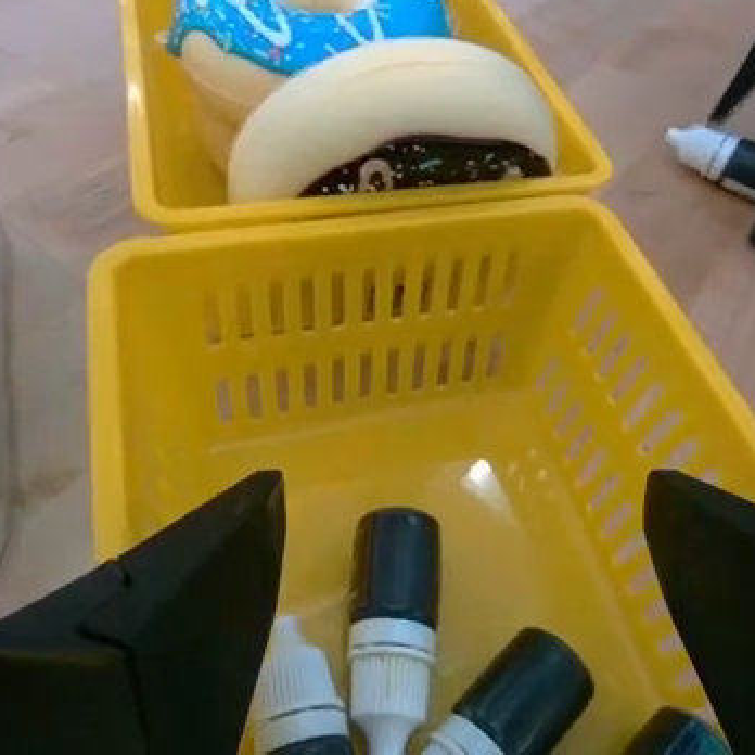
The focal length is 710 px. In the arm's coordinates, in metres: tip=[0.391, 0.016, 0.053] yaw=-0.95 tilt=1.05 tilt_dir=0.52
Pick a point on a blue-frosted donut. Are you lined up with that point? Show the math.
Blue-frosted donut: at (309, 20)
Where the gripper would land if lowered vertically: (417, 596)
Gap right in the image ≈ -0.036 m
Gap up in the image ≈ 0.137 m
Image right, in the arm's axes = (cos(yaw), sin(yaw)) = (cos(-0.95), sin(-0.95)) = (0.582, -0.813)
Image up, in the arm's axes = (-sin(yaw), cos(yaw)) = (0.813, 0.582)
Move = gap right × image right + gap up × image up = -0.036 × (0.582, -0.813) + 0.137 × (0.813, 0.582) = (0.090, 0.109) m
Target = tip + move = (0.391, 0.016) + (0.090, 0.109) = (0.481, 0.125) m
Length of the move = √(0.090² + 0.109²) = 0.141 m
Lined up (within 0.02 m)? 0.141 ≥ 0.02, so no
